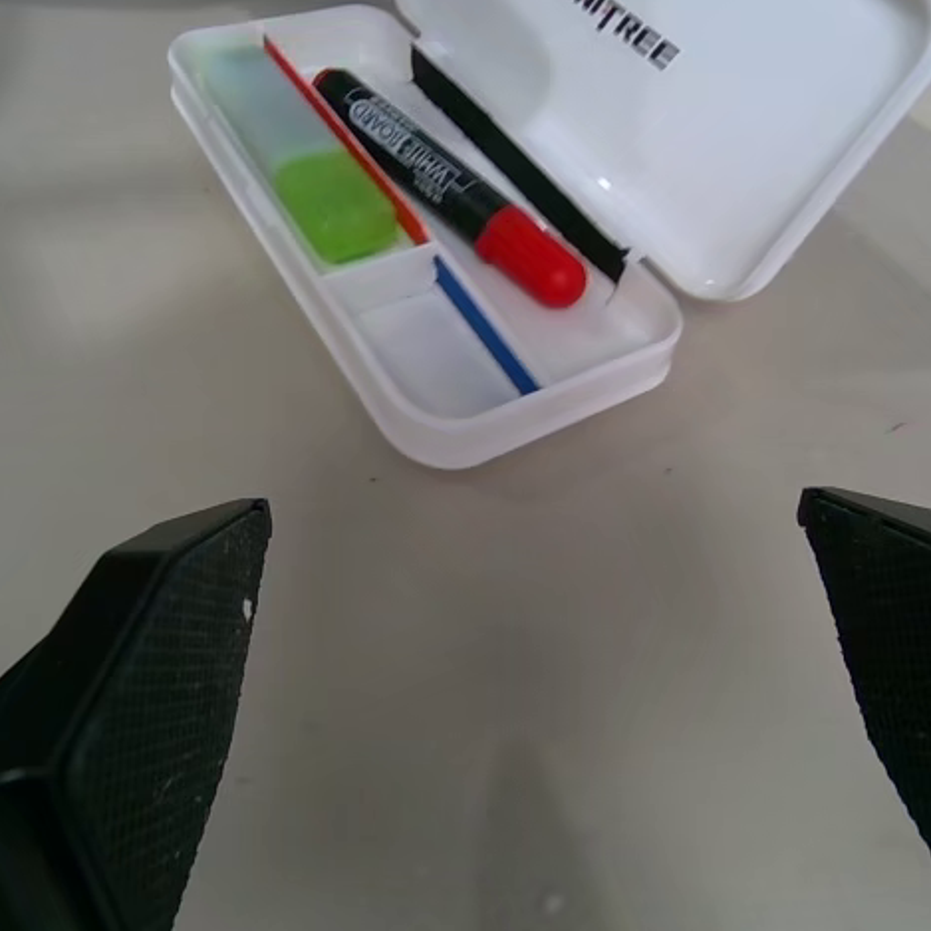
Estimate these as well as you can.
- Before I pick it up, is the marker @ (501, 231) wider than 0.03 m? Answer in JSON.
- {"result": false}
- What's the camera's distance to the lid @ (705, 112) (meters)? Roughly is fine. Answer in JSON.
- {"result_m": 0.20}
- What is the true 3D distance from the lid @ (705, 112) to the marker @ (501, 231) (meters)? Roughly is fine. Answer in JSON.
- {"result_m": 0.06}
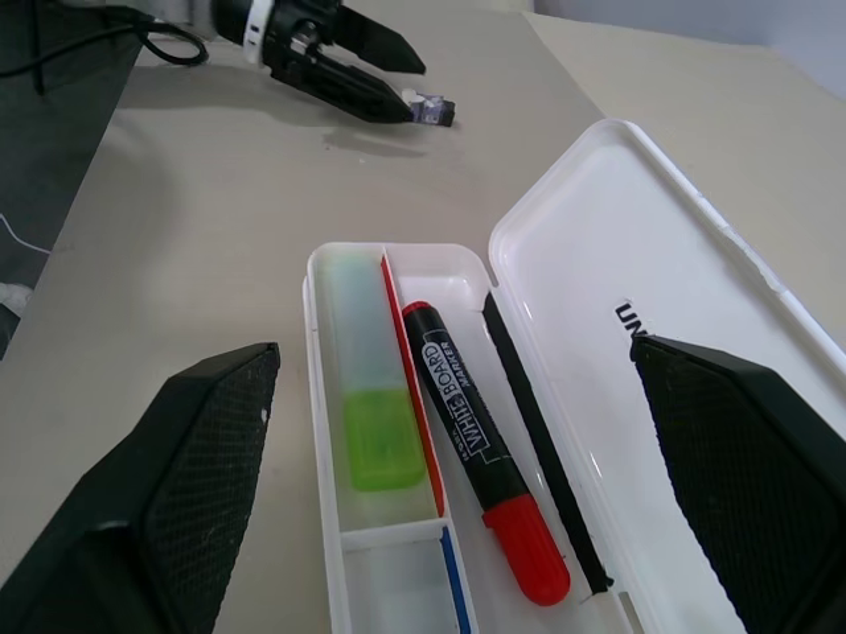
- What's the camera's distance to the marker @ (512, 515) (meters)? Roughly is fine. Answer in JSON.
- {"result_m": 0.17}
- What is the true 3D distance from the marker @ (512, 515) to the lid @ (612, 251) (meters)? Roughly is fine. Answer in JSON.
- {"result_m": 0.10}
